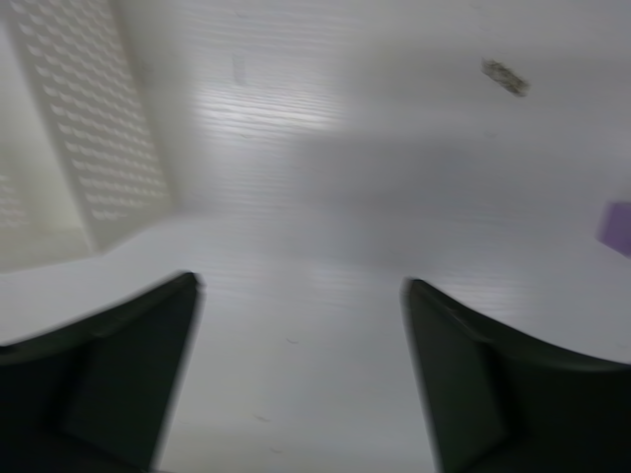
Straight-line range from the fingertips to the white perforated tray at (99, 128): 15.8 cm.
